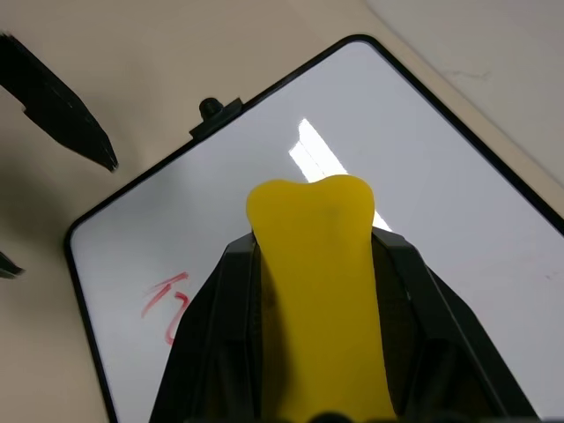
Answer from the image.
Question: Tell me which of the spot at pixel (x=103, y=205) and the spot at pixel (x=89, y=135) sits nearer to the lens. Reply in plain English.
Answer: The spot at pixel (x=89, y=135) is closest.

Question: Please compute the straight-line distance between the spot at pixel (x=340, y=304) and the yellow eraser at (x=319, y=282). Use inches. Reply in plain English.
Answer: Roughly 0.3 in.

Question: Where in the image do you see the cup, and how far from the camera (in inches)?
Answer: I can't find the cup in this picture.

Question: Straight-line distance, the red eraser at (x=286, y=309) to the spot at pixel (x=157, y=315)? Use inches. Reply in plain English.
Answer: I'd need a view that shows the red eraser, and this one doesn't.

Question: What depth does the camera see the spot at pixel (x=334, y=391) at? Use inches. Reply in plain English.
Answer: That's 3.1 in.

